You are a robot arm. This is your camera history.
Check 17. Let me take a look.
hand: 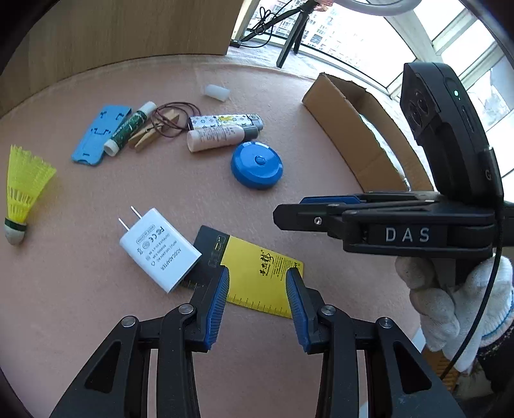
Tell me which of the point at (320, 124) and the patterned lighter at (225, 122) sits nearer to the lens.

the patterned lighter at (225, 122)

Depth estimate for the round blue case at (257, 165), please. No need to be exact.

18 cm

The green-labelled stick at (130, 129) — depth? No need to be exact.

14 cm

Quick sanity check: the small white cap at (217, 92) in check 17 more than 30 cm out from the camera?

no

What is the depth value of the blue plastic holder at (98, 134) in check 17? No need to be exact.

13 cm

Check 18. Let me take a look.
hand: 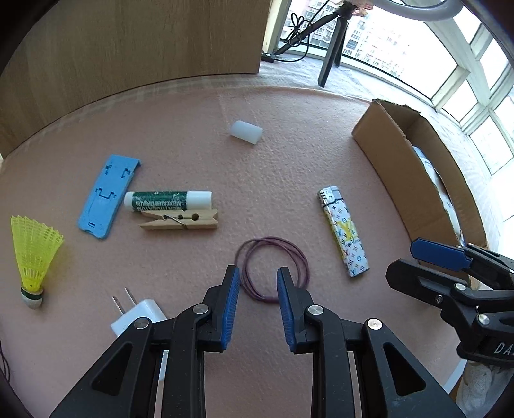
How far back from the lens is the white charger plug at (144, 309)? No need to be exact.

10 cm

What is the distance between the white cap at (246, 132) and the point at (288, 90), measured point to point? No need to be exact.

13 cm

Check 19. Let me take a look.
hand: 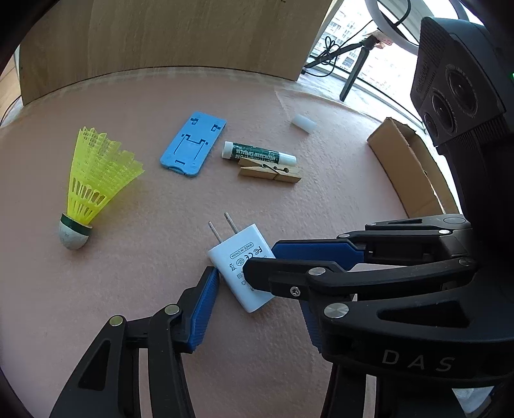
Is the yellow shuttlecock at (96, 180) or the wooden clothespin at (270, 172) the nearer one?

the yellow shuttlecock

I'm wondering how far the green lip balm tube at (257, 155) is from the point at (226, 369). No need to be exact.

18 cm

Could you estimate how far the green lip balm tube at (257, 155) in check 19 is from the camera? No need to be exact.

17 cm

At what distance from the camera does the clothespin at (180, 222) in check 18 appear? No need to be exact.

13 cm

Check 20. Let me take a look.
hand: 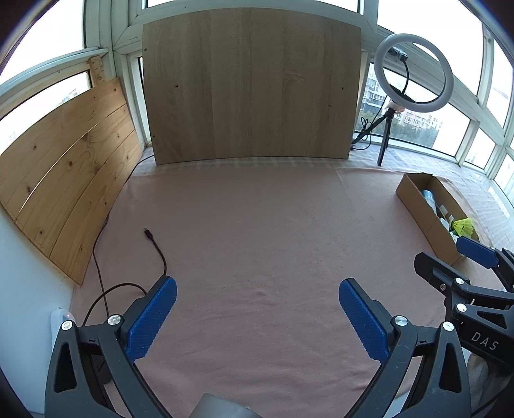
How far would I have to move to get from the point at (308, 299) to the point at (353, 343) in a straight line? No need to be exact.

10 cm

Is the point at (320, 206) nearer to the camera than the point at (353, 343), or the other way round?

the point at (353, 343)

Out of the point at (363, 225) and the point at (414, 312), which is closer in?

the point at (414, 312)

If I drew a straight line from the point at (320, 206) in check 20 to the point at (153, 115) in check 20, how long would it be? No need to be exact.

46 cm

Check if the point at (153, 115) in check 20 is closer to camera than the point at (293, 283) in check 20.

no

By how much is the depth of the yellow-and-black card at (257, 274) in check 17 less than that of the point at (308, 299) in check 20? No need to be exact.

12 cm

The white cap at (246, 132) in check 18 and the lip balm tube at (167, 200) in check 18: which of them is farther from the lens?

the white cap

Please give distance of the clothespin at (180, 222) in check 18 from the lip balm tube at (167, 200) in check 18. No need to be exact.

2 cm

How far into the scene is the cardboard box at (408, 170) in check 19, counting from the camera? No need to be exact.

23 cm

